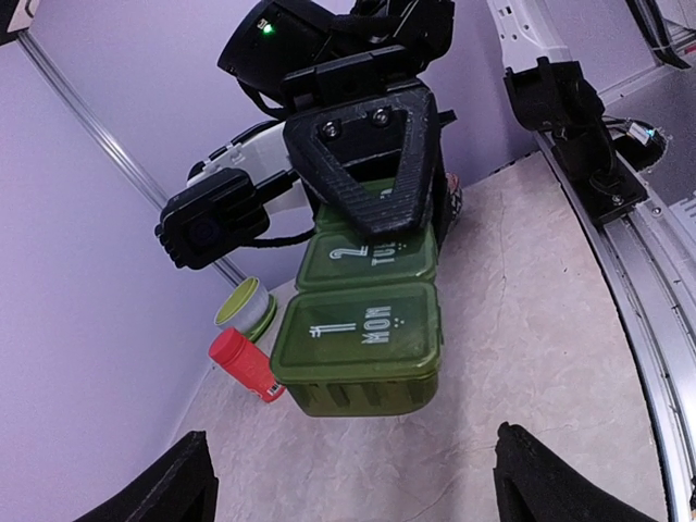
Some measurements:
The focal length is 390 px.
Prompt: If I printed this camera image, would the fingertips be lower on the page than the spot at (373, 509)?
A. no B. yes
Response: A

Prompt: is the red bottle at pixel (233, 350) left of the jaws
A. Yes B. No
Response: A

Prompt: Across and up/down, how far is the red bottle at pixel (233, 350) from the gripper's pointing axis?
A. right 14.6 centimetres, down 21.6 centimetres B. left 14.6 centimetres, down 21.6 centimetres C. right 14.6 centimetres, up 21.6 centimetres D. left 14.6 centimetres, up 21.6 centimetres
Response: B

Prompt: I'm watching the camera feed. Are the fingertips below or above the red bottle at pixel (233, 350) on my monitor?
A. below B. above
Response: A

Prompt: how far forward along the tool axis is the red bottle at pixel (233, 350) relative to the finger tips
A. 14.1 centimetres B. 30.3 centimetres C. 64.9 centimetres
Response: B

